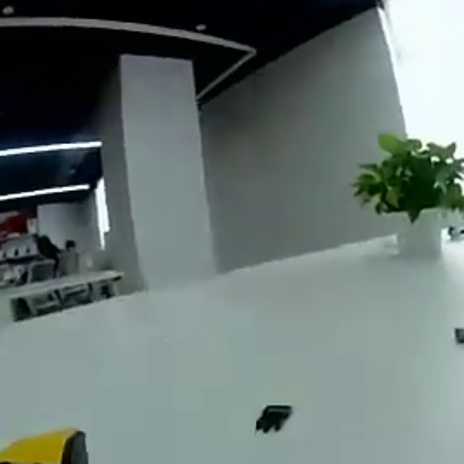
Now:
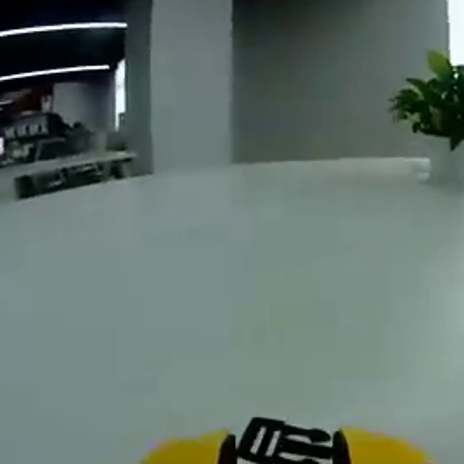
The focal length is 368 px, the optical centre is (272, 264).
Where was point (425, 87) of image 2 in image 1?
[379, 169]
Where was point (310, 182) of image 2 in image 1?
[286, 279]
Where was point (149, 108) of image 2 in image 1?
[132, 223]
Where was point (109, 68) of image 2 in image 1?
[90, 188]
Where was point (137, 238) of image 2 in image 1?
[134, 347]
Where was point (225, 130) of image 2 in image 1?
[207, 239]
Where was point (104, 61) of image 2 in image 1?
[84, 181]
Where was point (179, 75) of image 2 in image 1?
[155, 190]
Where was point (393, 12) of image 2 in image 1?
[346, 97]
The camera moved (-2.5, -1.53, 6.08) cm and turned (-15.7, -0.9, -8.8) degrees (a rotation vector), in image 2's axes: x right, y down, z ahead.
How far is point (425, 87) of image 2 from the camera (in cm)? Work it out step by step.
In image 1: (379, 169)
Lens distortion: too large to triangulate
Depth ≈ 86.9 cm
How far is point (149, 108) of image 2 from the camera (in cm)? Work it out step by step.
In image 1: (132, 223)
Lens distortion: too large to triangulate
Depth ≈ 295.2 cm
